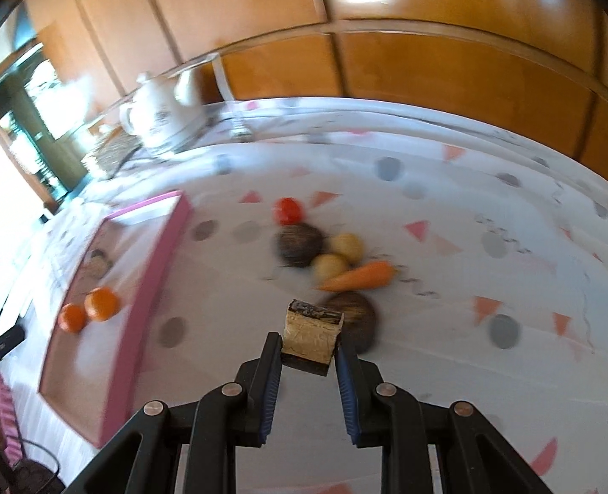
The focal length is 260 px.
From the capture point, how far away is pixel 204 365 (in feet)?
0.61

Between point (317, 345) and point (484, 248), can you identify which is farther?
point (484, 248)

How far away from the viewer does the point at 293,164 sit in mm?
314

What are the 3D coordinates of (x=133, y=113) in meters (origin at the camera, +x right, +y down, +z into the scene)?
(-0.352, -0.287, 0.406)

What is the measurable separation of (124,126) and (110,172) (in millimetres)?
169

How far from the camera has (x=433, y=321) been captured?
0.17 meters

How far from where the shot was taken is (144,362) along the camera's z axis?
194mm

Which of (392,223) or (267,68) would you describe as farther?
(267,68)

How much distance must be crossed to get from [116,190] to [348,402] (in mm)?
624

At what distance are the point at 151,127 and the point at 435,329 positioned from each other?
55.0 centimetres

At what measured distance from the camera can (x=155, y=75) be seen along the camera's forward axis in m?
0.48

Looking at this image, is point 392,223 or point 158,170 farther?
point 158,170

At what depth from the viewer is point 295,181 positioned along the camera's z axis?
30.1cm

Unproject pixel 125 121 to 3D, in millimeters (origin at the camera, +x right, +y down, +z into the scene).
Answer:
(-417, -305, 455)

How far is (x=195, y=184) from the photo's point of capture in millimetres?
353

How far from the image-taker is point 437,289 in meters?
0.19

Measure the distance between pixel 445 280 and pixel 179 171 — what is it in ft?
1.29

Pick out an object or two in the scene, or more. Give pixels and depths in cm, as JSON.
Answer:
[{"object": "carrot", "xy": [358, 276], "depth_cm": 18.8}, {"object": "pink tray", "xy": [161, 267], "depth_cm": 24.9}, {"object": "tabletop", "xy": [462, 237], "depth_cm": 21.0}]
